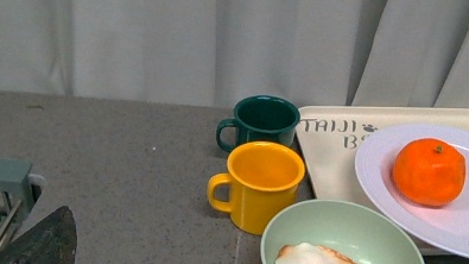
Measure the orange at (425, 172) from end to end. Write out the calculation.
True size ~ 7.3 cm
Edge pixels: (392, 172), (464, 172)
Size in pixels = 464 - 392 = 72 px
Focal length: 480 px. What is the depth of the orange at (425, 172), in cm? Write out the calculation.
Depth = focal length * true size / size in pixels = 480 * 7.3 / 72 = 48.7 cm
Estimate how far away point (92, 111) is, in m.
0.668
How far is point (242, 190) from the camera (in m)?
0.449
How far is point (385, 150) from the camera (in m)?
0.570
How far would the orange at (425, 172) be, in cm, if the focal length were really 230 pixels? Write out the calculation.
Depth = focal length * true size / size in pixels = 230 * 7.3 / 72 = 23.3 cm
